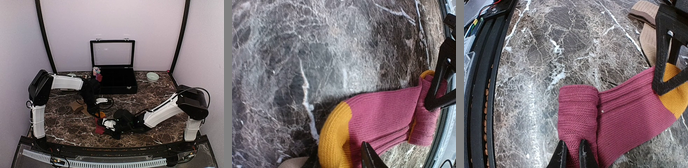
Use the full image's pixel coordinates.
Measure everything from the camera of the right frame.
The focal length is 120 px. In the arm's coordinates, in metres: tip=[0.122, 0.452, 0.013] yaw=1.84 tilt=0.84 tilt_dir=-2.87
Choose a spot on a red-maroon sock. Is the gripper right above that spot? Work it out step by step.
Red-maroon sock: at (628, 115)
Where the gripper would land: (573, 143)
Gap right in the picture ~ 0.055 m
Gap up in the picture ~ 0.024 m
Picture right, in the arm's axes = (cos(yaw), sin(yaw)) = (cos(1.84), sin(1.84)) = (-0.266, 0.964)
Picture up, in the arm's axes = (-sin(yaw), cos(yaw)) = (-0.964, -0.266)
Move = gap right * picture right + gap up * picture up = 0.055 * (-0.266, 0.964) + 0.024 * (-0.964, -0.266) = (-0.038, 0.047) m
New position = tip + move = (0.122, 0.452) + (-0.038, 0.047) = (0.084, 0.499) m
Length of the move = sqrt((-0.038)**2 + 0.047**2) = 0.060 m
Lined up (within 0.02 m)? 0.060 >= 0.02, so no
